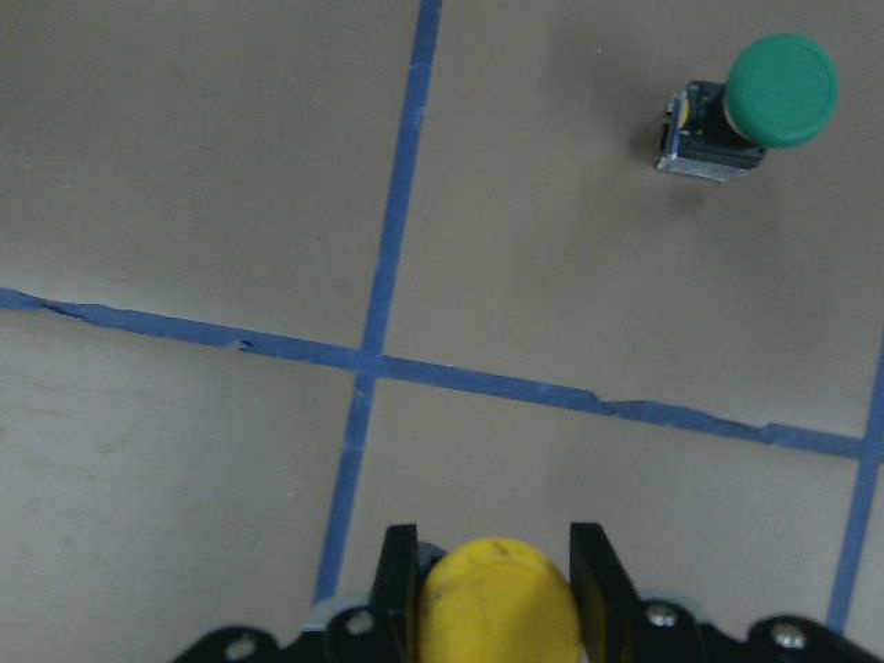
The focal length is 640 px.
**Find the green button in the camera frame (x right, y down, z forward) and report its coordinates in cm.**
(11.0, -7.8, 21.1)

